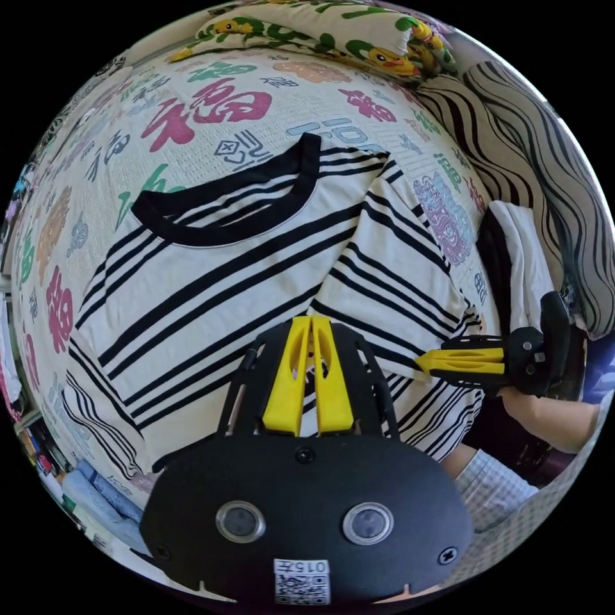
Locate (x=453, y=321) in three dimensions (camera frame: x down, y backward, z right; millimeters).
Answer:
(10, -206, 200)

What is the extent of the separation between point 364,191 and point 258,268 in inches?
5.68

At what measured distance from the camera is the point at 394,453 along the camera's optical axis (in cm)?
4.4

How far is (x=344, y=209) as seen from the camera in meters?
0.16

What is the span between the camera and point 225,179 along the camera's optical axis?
13.1 cm

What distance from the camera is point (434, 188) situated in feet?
0.69

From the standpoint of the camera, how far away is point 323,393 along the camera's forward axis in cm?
7.2

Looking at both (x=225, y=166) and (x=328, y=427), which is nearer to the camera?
(x=328, y=427)

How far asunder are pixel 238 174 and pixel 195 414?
23.2 cm

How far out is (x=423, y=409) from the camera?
207mm

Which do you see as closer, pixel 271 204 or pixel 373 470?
pixel 373 470

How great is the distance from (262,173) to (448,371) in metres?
0.27

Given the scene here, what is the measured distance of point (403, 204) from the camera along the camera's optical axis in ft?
0.57

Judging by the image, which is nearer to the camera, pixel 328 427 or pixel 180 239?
pixel 328 427

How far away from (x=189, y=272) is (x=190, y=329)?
47 millimetres

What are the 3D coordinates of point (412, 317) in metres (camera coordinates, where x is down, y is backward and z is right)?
(0.004, -0.188, 0.116)

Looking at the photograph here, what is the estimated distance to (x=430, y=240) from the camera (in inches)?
7.25
